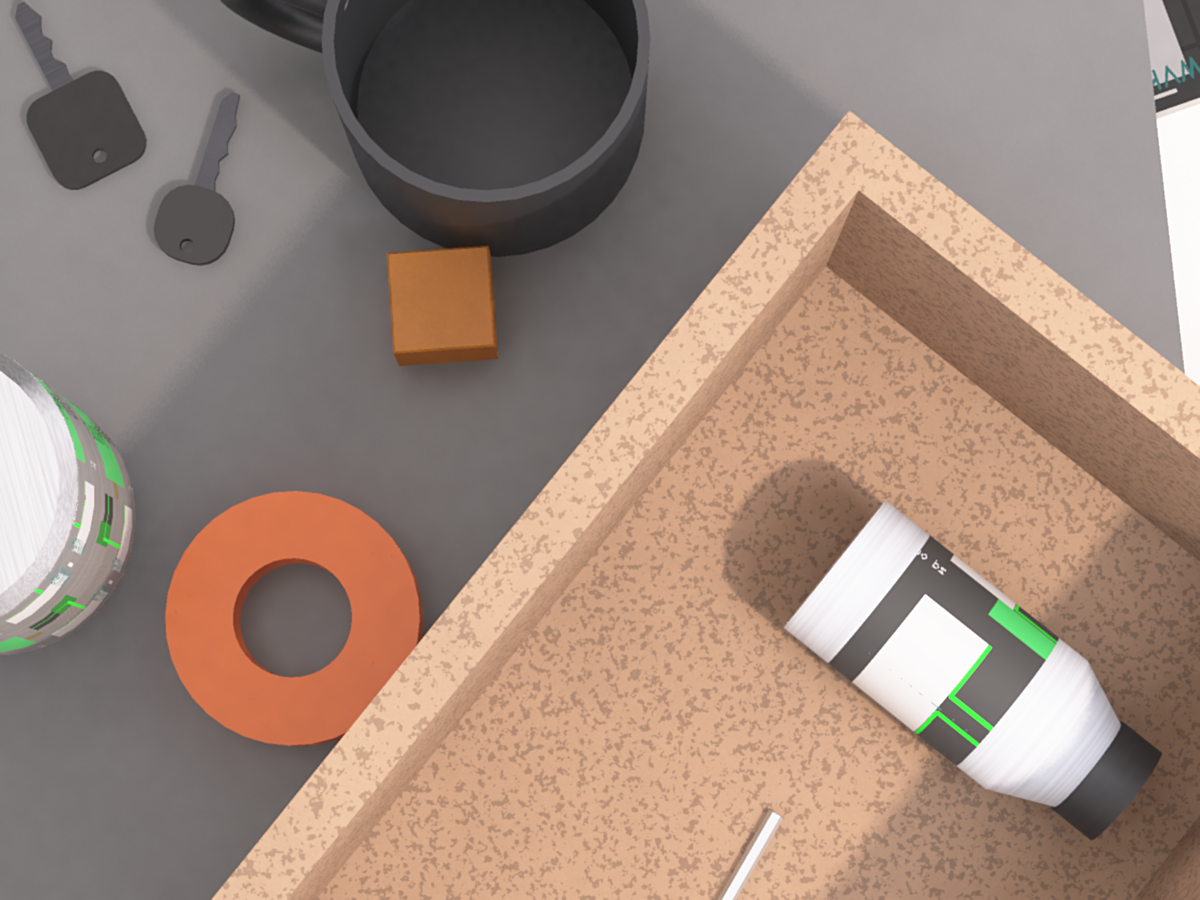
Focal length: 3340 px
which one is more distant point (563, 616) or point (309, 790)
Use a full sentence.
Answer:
Between point (563, 616) and point (309, 790), the one lying at greater depth is point (563, 616).
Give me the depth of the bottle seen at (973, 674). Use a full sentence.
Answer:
From where the picture was taken, the bottle seen at (973, 674) is about 86.7 centimetres away.
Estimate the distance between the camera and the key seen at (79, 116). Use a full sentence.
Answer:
The key seen at (79, 116) is at a depth of 92.6 centimetres.
